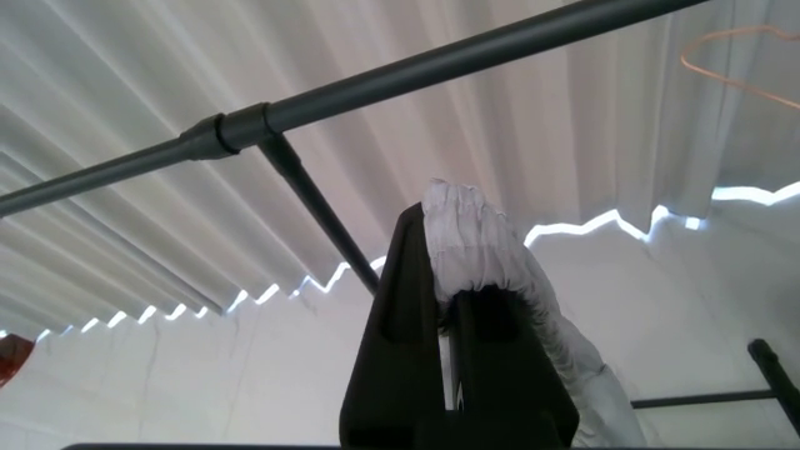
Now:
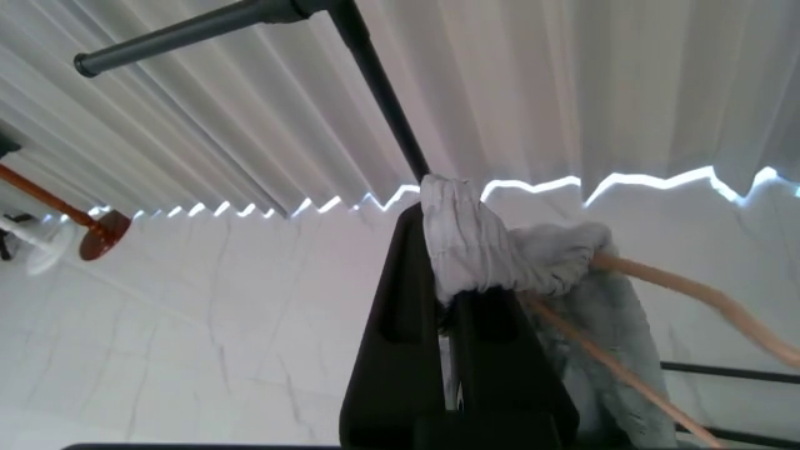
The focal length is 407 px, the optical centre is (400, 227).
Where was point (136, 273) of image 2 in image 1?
[43, 406]
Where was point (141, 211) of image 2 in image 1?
[47, 331]
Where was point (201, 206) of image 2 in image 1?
[123, 315]
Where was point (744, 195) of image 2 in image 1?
[647, 232]
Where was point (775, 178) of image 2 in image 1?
[668, 214]
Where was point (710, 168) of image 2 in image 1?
[615, 211]
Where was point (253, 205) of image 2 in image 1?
[182, 306]
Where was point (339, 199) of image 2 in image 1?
[277, 287]
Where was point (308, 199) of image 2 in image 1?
[243, 291]
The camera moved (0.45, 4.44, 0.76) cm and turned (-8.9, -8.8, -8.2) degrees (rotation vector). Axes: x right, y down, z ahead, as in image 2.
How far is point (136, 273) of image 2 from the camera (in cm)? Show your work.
In image 1: (43, 406)
Lens distortion: small
Without the rotation = (43, 406) rotated by (8.9, 8.8, 8.2) degrees = (139, 280)
Shift in y = 280 - 273 = 7 px, too small to triangulate
Estimated depth ≈ 213.2 cm
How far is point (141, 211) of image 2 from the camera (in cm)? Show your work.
In image 1: (47, 331)
Lens distortion: small
Without the rotation = (47, 331) rotated by (8.9, 8.8, 8.2) degrees = (144, 218)
Shift in y = 218 - 211 = 7 px, too small to triangulate
Estimated depth ≈ 240.8 cm
